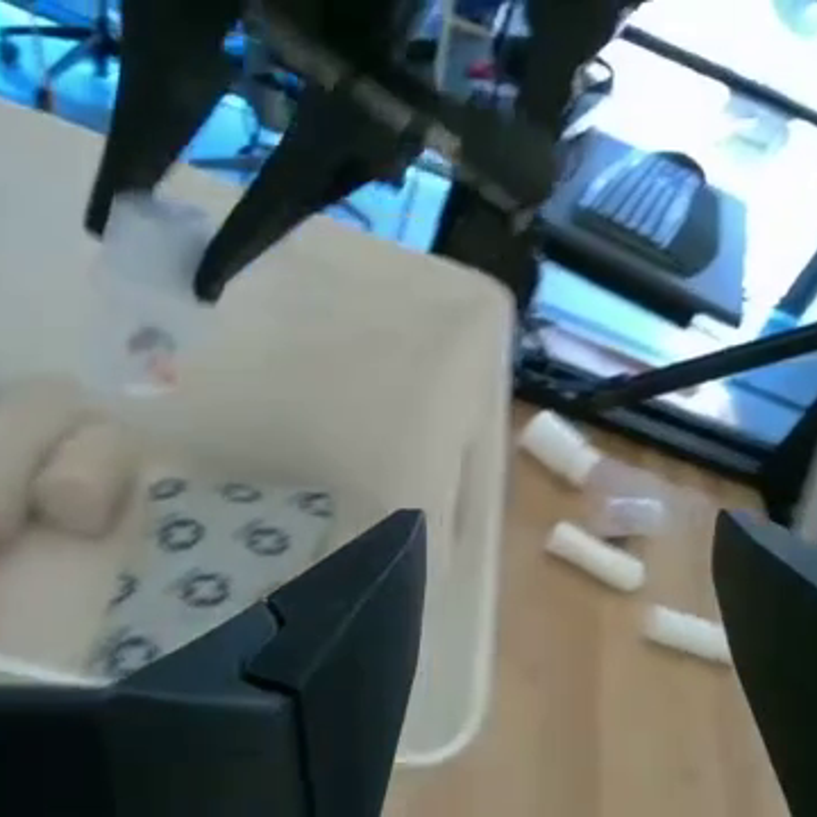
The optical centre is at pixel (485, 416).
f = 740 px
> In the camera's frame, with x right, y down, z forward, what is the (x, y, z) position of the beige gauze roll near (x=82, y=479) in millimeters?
[-237, 38, 429]
